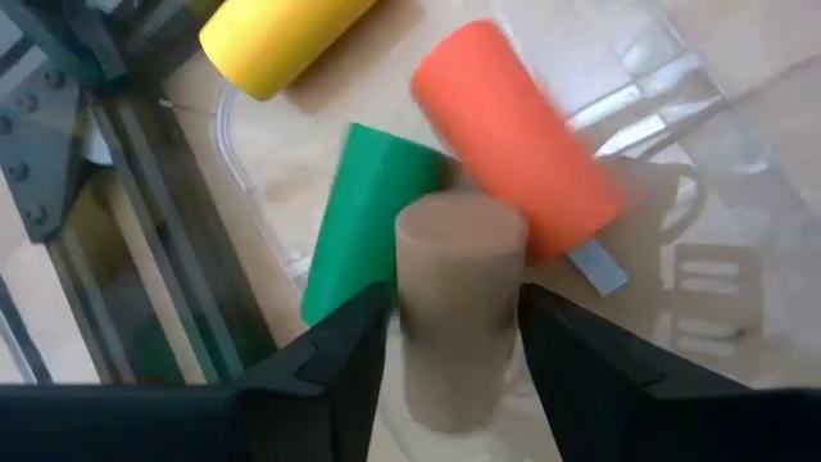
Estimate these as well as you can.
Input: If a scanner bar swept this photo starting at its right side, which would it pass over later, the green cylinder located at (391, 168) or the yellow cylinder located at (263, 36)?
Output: The yellow cylinder.
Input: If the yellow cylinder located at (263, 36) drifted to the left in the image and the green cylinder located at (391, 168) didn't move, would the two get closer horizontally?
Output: No.
